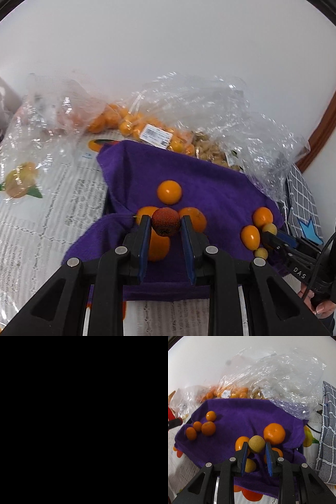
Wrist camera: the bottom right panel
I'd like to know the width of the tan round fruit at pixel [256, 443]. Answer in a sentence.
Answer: It measures about 2.5 cm.
